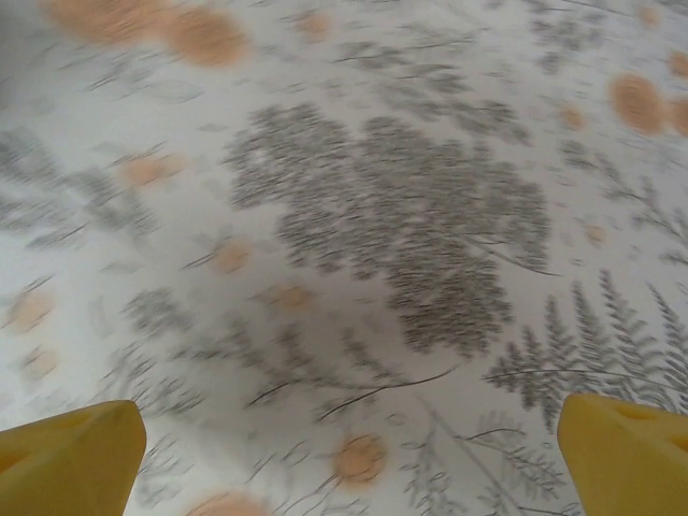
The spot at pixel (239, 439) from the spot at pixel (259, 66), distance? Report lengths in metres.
0.154
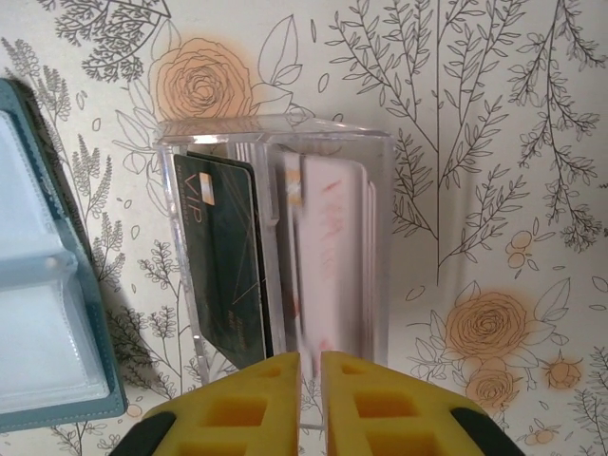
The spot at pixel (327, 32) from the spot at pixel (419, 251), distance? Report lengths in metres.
0.101
